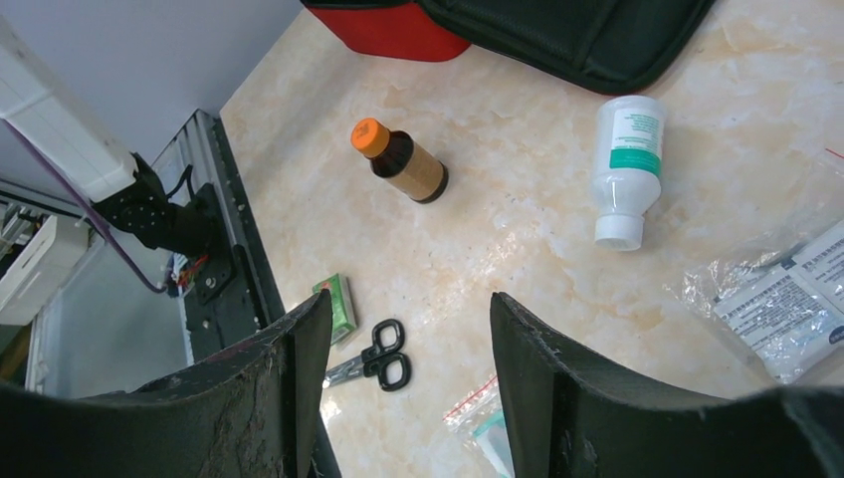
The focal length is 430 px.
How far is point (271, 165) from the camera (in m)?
0.592
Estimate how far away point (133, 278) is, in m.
0.704
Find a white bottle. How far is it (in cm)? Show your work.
Location: (631, 115)
Endpoints: (621, 250), (632, 95)
Size in the image = √((632 − 621)² + (250 − 95)²) = 155 px
Real size ≈ 10.4 cm
Distance = focal length × real size / size in the image = 430 × 10.4 / 155 = 28.9 cm
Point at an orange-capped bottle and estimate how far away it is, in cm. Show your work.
Location: (402, 163)
Endpoints: (385, 179), (412, 139)
Size in the image = √((412 − 385)² + (179 − 139)²) = 48 px
Real size ≈ 4.1 cm
Distance = focal length × real size / size in the image = 430 × 4.1 / 48 = 36.7 cm
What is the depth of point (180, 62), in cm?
71.4
